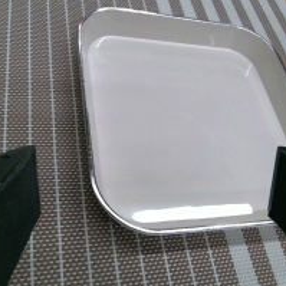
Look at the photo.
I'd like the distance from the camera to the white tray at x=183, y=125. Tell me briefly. The camera is 20.0cm from the white tray at x=183, y=125.
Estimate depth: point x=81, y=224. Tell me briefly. Roughly 15.0cm from the viewpoint.
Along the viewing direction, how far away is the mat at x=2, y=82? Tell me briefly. Close to 17.5cm.
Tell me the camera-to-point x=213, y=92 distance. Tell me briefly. About 22.4cm from the camera.
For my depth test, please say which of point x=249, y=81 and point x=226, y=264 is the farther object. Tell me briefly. Point x=249, y=81 is farther.
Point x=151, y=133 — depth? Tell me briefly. About 19.0cm.
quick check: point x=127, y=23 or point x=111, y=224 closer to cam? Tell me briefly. Point x=111, y=224 is nearer.
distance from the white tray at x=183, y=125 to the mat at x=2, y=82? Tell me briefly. Looks like 11.2cm.
